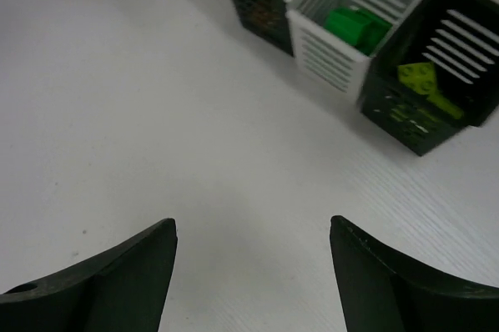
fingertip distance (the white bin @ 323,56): 18 centimetres
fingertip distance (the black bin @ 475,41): 23 centimetres
